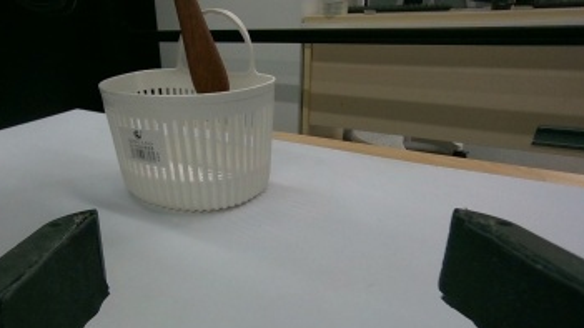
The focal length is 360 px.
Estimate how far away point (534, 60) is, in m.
1.074
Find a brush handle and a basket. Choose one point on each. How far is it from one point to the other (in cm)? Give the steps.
Brush handle: pixel (200, 45), depth ≈ 30.7 cm
Basket: pixel (188, 150), depth ≈ 28.3 cm
Offset in the image plane ≈ 9.3 cm
Depth offset = 30.7 - 28.3 = 2.4 cm
Total distance = √(offset in the image plane² + depth offset²) = √(9.3² + 2.4²) = 9.6 cm
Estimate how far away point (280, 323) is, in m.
0.199
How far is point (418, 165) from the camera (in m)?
0.387
